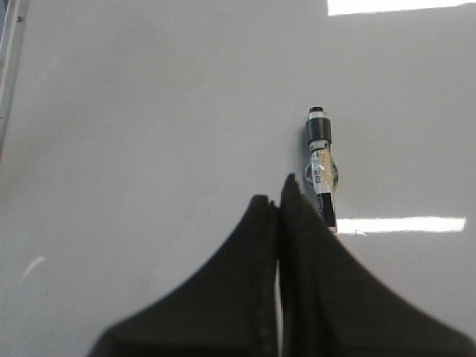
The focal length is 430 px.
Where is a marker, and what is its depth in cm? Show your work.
Pixel: (320, 172)
Endpoints: (305, 169), (336, 169)
Size in the image = 336 - 305 = 31 px
True size ≈ 2.9 cm
Distance from the camera = focal length · true size / size in the image = 430 · 2.9 / 31 = 40.2 cm
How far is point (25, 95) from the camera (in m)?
0.43
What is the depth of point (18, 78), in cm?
43.9
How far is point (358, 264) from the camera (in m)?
0.09
